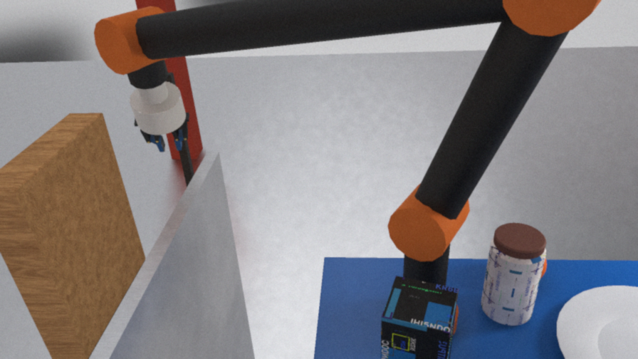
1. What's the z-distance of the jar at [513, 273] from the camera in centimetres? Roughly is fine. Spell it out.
Seventy centimetres.
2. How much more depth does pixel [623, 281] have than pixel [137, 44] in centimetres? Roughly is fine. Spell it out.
Twelve centimetres.
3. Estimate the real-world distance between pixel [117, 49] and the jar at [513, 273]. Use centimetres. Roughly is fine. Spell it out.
Sixty-five centimetres.
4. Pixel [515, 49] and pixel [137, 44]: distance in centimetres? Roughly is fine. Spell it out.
Fifty-one centimetres.
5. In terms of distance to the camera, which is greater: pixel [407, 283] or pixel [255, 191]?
Pixel [255, 191].
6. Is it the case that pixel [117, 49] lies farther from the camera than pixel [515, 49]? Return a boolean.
True
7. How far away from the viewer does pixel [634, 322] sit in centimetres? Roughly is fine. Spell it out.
Seventy-four centimetres.
